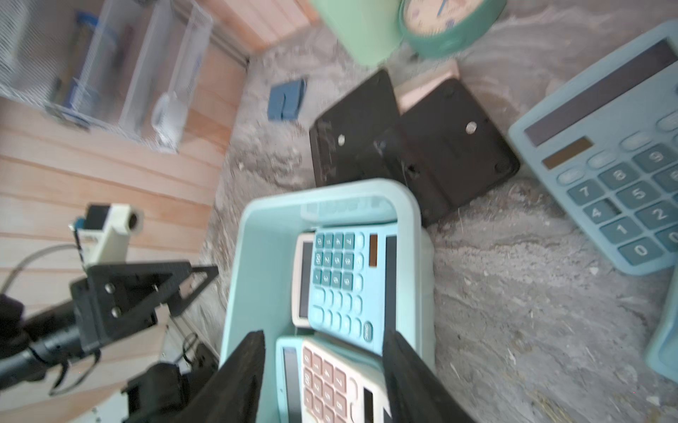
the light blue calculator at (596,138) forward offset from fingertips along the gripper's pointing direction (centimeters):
14.1
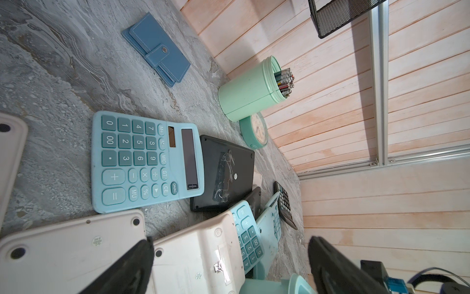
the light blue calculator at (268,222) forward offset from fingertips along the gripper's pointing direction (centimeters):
21.2
